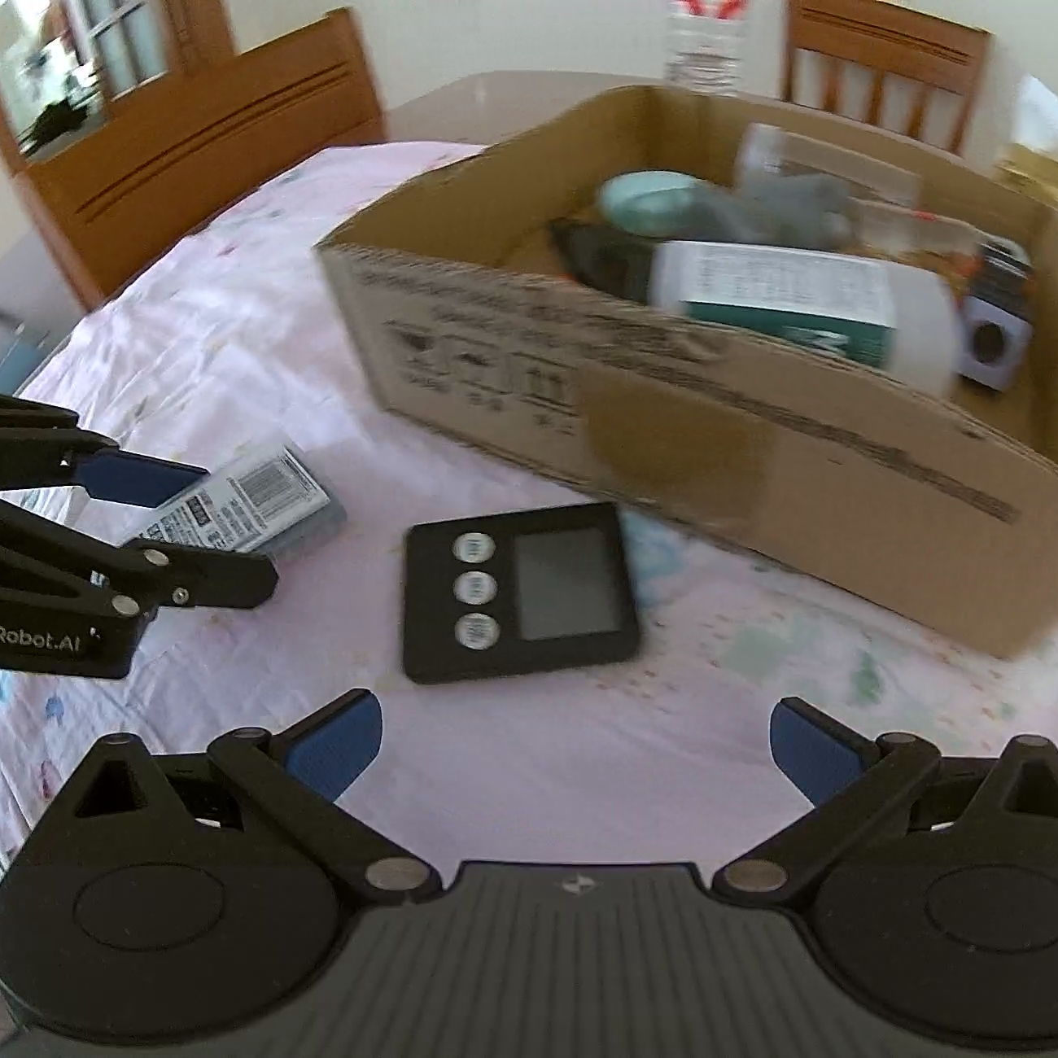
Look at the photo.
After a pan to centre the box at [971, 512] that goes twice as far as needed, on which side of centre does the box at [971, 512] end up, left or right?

left

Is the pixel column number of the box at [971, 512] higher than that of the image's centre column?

yes

